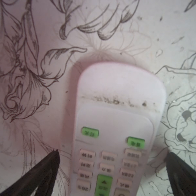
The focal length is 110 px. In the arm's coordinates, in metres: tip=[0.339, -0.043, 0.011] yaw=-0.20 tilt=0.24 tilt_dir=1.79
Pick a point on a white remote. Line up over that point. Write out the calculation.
White remote: at (119, 110)
Where the gripper would land: (110, 159)
Error right in the image: about 0.007 m
Error up in the image: about 0.047 m
Image right, in the arm's axes = (cos(yaw), sin(yaw)) = (cos(-0.20), sin(-0.20)) = (0.980, -0.199)
Image up, in the arm's axes = (-sin(yaw), cos(yaw)) = (0.199, 0.980)
Move = error right * image right + error up * image up = 0.007 * (0.980, -0.199) + 0.047 * (0.199, 0.980) = (0.016, 0.045) m
New position = tip + move = (0.339, -0.043) + (0.016, 0.045) = (0.355, 0.002) m
Length of the move = sqrt(0.016^2 + 0.045^2) = 0.048 m
Lined up before the move (within 0.02 m)? 0.048 >= 0.02, so no
